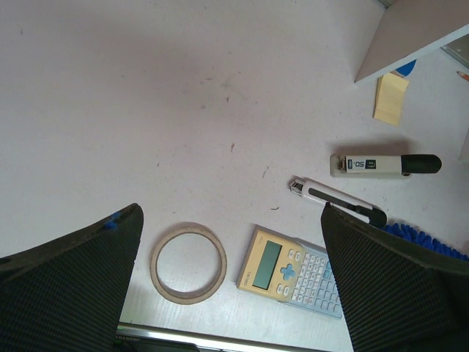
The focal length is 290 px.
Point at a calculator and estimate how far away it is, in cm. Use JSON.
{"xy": [283, 270], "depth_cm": 37.1}
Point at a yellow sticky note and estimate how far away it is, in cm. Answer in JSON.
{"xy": [391, 88], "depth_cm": 45.1}
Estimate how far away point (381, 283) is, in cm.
9.0
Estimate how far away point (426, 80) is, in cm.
48.6
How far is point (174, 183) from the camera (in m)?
0.35
